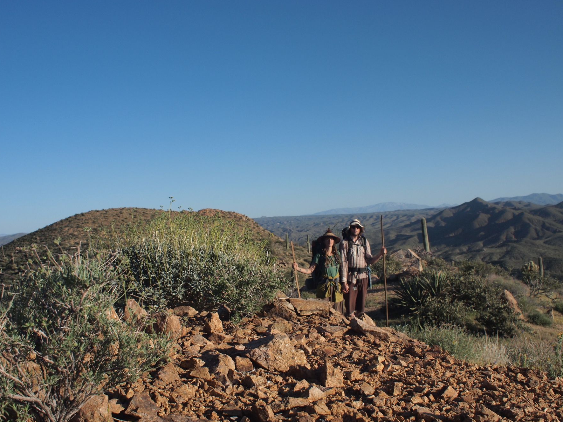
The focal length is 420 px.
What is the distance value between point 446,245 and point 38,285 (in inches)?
2705

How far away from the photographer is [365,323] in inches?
190

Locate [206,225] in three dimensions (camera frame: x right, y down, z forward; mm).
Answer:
(-1330, 260, 7292)

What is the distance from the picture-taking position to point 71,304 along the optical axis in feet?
7.95

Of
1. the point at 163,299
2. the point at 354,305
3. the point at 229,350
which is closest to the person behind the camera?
the point at 229,350

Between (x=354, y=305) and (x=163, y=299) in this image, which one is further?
(x=354, y=305)

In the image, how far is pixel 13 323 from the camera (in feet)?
8.22

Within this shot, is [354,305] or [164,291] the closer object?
[164,291]

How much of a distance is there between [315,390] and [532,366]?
349 cm

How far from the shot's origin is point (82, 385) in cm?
252

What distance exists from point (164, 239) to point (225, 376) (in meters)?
3.34

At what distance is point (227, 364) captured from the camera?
3340mm

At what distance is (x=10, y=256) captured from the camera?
1943cm

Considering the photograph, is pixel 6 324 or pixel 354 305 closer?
pixel 6 324

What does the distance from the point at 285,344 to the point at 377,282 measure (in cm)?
1240

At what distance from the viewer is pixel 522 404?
3.15 m

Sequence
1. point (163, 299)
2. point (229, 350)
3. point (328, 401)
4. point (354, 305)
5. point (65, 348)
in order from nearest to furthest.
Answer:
point (65, 348), point (328, 401), point (229, 350), point (163, 299), point (354, 305)

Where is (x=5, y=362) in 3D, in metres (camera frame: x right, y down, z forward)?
(-1.63, 0.90, 2.41)

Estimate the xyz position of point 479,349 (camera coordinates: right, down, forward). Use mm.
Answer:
(2696, 1895, 5685)

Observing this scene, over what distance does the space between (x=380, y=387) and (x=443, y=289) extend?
28.8 feet

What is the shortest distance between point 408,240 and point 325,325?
6343 cm

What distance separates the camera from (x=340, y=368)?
3.52m

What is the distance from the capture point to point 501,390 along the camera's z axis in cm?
340
